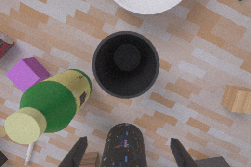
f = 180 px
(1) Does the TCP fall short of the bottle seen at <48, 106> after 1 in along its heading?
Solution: yes
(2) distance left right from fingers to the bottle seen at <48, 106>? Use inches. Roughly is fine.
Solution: left 3
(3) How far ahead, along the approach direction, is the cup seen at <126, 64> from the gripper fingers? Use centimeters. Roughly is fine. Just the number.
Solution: 16
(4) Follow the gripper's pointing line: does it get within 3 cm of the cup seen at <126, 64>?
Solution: no
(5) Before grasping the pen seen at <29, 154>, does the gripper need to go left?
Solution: yes
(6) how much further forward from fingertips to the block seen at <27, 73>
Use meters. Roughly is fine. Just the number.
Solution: 0.13
